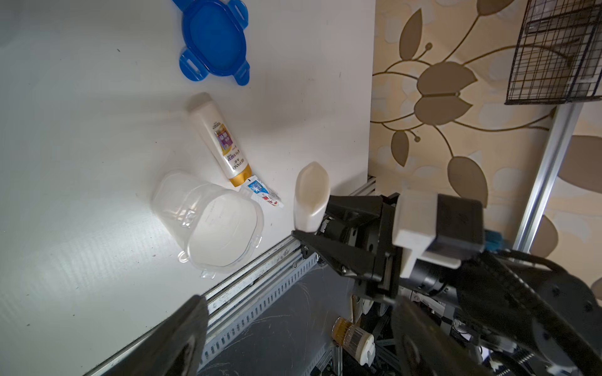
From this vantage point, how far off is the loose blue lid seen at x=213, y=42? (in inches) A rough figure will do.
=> 11 inches.
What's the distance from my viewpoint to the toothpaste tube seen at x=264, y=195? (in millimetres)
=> 397 millimetres.
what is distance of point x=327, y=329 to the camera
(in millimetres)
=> 709 millimetres.
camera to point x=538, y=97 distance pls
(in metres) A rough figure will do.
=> 0.43 metres.
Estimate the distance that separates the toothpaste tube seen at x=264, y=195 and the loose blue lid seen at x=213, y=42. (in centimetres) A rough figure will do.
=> 23 centimetres.
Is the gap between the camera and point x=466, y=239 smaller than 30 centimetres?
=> Yes.
